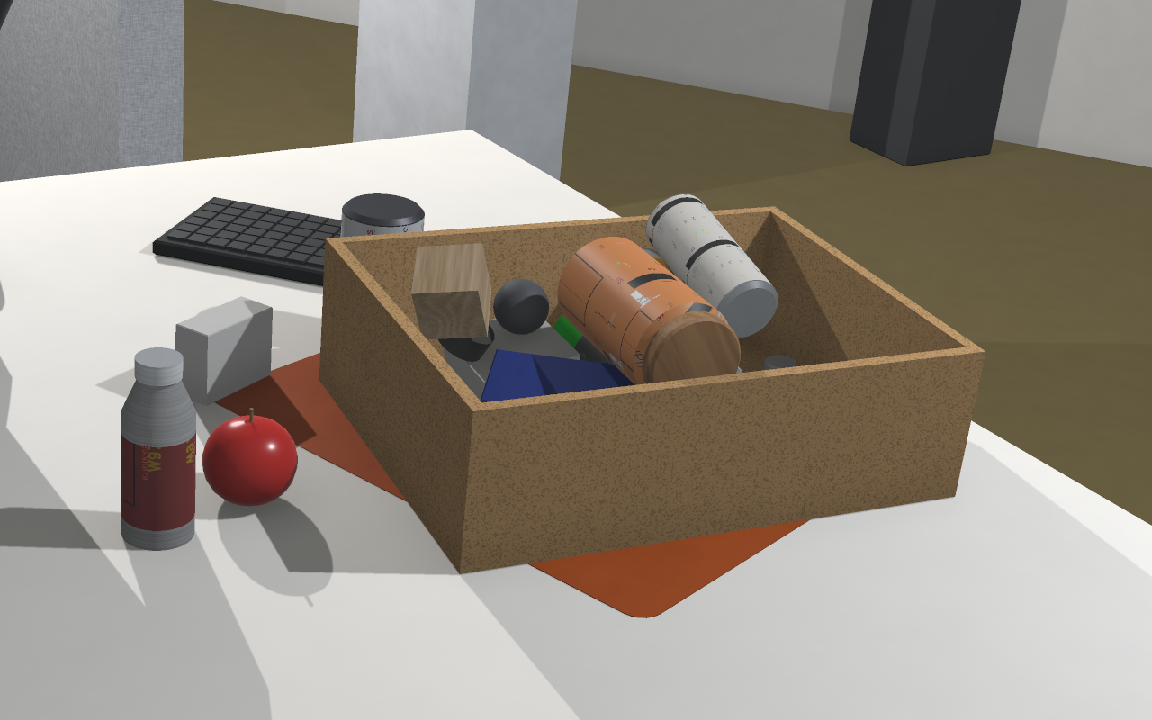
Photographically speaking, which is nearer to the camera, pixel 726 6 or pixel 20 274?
pixel 20 274

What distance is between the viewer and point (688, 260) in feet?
4.63

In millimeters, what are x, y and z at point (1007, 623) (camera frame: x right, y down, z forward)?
(287, 175, 1217)

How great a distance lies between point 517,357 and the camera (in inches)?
52.15

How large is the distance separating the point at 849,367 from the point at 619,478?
0.18 metres

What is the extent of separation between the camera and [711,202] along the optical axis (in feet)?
13.07

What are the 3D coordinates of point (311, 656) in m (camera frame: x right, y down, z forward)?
(-0.159, 0.179, 1.104)

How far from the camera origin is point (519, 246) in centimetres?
146.0

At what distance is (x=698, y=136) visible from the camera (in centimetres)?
440.7

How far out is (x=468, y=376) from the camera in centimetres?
138.5

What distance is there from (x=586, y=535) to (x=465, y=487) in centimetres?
10.4

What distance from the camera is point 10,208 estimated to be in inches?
67.42

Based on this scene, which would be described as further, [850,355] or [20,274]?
[20,274]

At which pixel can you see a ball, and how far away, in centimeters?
(521, 306), 138.2 centimeters

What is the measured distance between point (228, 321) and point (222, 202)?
370mm

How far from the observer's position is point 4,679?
1.05 metres

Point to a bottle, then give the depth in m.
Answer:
(157, 454), 1.165 m

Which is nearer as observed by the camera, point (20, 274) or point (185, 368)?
point (185, 368)

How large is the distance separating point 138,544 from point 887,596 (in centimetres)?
49.9
